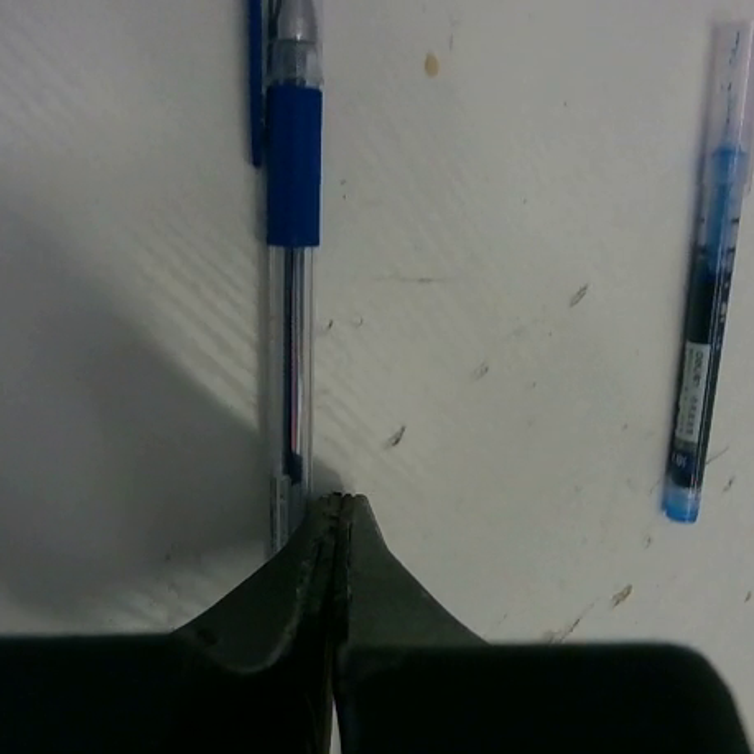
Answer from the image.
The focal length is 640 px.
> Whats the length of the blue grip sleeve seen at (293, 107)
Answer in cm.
I'd guess 2.9 cm.
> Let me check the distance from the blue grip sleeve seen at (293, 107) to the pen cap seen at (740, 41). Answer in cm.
Best guess: 12.8 cm.
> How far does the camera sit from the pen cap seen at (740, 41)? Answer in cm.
Looks like 16.8 cm.
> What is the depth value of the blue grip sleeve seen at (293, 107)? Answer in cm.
11.8 cm or so.
